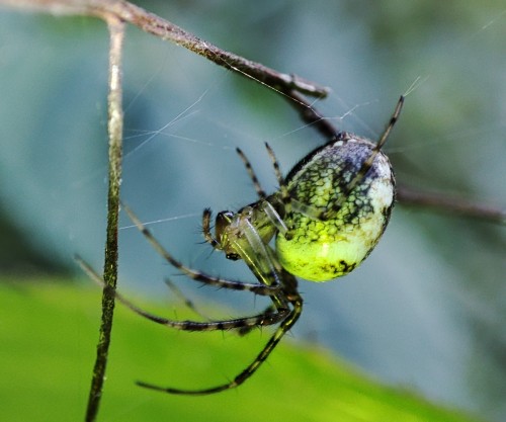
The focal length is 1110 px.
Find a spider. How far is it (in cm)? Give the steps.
Position in the image: (303, 236)
Opposite edges: (139, 382), (403, 102)
Size in pixels = √((403 − 139)² + (382 − 102)²) = 385 px
Actual size ≈ 1.9 cm
Distance from the camera = focal length × actual size / size in pixels = 1110 × 1.9 / 385 = 5.5 cm
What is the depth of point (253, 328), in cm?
6.1
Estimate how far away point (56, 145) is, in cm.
7.8
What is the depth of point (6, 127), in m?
0.08
